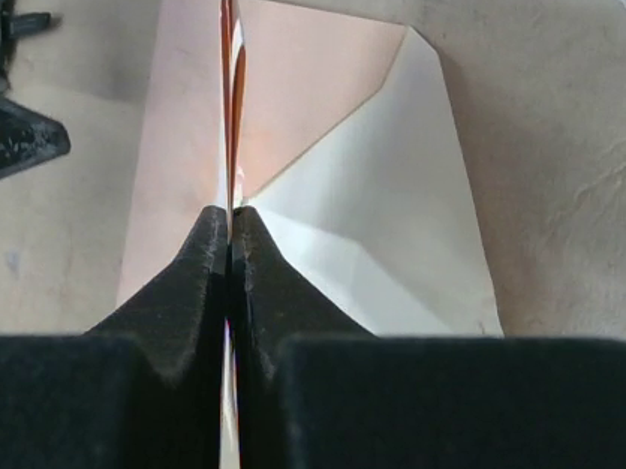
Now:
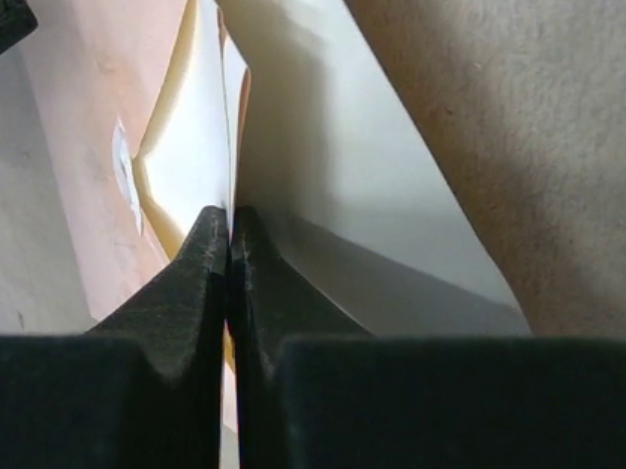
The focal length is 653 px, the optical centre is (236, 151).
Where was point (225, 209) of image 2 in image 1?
moved
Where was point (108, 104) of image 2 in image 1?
hidden
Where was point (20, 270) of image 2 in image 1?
hidden
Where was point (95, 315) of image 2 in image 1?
hidden
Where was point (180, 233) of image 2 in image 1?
hidden
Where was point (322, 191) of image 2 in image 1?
hidden
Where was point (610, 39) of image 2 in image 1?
out of view
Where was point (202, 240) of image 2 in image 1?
on the gripper
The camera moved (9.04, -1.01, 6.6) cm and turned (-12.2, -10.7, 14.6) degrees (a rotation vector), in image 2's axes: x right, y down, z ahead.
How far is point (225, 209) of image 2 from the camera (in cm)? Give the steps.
In image 1: it moved, so can't triangulate
Depth by eye ≈ 14.4 cm
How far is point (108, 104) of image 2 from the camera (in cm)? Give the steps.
In image 1: hidden, so can't triangulate
Depth by eye ≈ 17.7 cm
